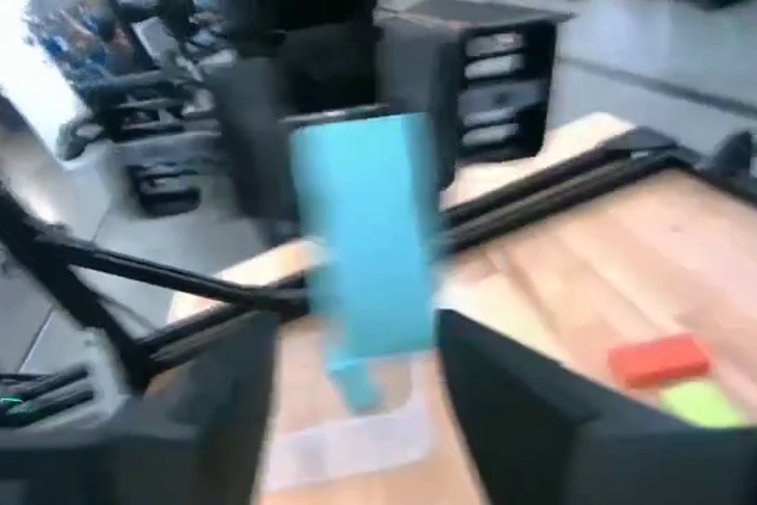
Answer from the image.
**If this photo were flipped upside down, would the teal block located at x=365, y=160 appear above the red block located at x=648, y=364?**
No.

**If something struck the red block located at x=648, y=364 on its right as seen in the photo, would the red block located at x=648, y=364 move toward the edge or the middle of the frame?**
The middle.

**If someone pokes the left side of the red block located at x=648, y=364 from the camera's perspective, does it slide closer or farther with respect to the teal block located at x=365, y=160?**
Farther.

**In a re-render with exponential distance fog, which would show stronger contrast, the red block located at x=648, y=364 or the teal block located at x=365, y=160?**
The teal block.

